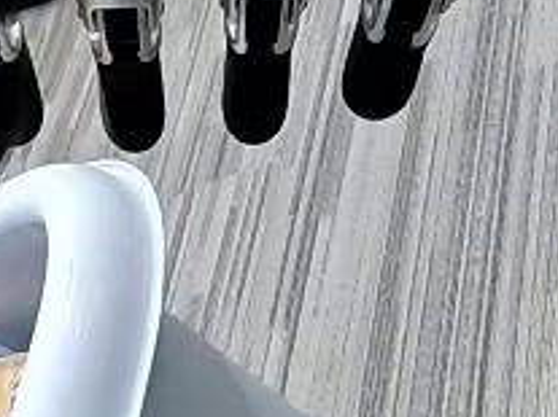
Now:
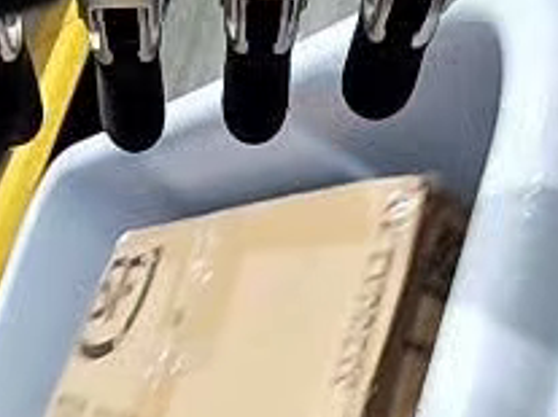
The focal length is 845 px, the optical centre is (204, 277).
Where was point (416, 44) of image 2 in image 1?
on the gripper
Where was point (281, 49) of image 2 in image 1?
on the gripper
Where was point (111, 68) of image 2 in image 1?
on the gripper
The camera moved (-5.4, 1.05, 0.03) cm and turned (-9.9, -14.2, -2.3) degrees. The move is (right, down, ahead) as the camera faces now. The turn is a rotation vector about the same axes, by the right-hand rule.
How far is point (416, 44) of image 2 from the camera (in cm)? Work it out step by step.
Same point in image 1: it moves with the camera, so can't triangulate
Estimated depth ≈ 15.1 cm
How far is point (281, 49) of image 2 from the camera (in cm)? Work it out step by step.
Same point in image 1: it moves with the camera, so can't triangulate
Estimated depth ≈ 16.3 cm
